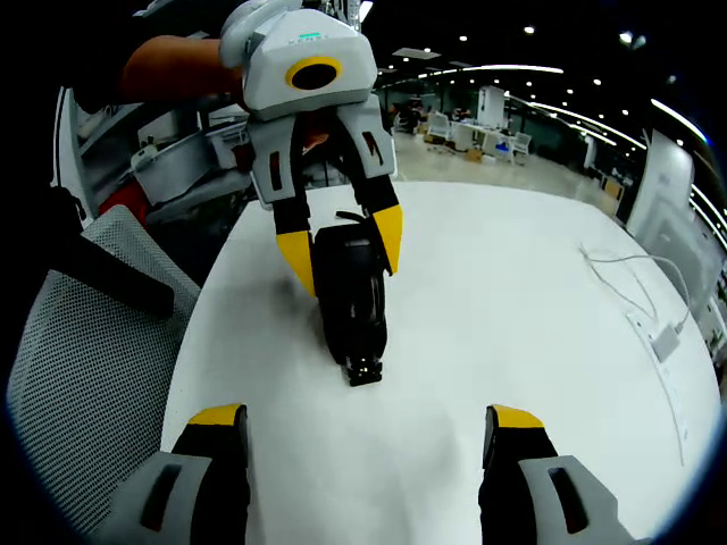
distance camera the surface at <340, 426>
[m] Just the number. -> 0.145
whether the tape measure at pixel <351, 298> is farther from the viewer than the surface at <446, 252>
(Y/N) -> N.
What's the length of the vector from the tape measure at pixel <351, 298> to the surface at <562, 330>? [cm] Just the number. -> 23.0
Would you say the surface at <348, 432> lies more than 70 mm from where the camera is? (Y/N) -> Y.
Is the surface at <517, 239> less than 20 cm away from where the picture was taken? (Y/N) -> N.
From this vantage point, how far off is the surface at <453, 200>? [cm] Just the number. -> 41.8
